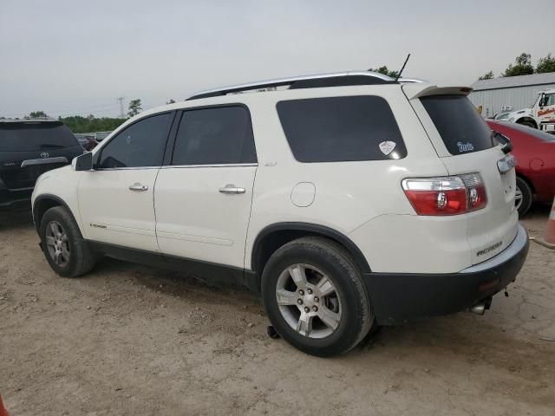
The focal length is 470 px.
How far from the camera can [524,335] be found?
3.40m

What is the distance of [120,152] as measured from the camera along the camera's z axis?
14.3 feet

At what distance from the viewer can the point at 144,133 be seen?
4.19 meters

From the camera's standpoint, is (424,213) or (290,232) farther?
(290,232)

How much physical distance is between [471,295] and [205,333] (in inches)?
78.2

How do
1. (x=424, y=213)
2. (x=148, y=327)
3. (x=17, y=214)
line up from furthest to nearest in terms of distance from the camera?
1. (x=17, y=214)
2. (x=148, y=327)
3. (x=424, y=213)

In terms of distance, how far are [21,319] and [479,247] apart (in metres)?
3.72

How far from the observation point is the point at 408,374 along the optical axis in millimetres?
2971

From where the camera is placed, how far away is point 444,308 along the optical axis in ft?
8.91

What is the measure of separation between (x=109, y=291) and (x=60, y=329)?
84cm

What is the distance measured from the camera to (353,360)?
10.4ft

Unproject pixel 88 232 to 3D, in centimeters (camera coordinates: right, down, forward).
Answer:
(-188, 25, 464)

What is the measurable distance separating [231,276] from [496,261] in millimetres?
1833

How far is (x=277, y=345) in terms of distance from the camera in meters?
3.40

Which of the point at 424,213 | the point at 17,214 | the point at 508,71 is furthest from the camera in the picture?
the point at 508,71

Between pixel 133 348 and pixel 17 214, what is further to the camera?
pixel 17 214

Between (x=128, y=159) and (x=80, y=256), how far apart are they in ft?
4.23

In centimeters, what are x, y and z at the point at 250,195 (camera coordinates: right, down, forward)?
(-19, -9, 326)

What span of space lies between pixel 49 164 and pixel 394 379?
6.32 m

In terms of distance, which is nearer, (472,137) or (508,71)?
(472,137)

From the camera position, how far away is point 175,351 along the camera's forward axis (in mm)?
3369

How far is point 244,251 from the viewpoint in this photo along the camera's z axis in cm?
337

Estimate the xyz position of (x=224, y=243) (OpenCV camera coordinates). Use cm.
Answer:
(-40, 26, 347)
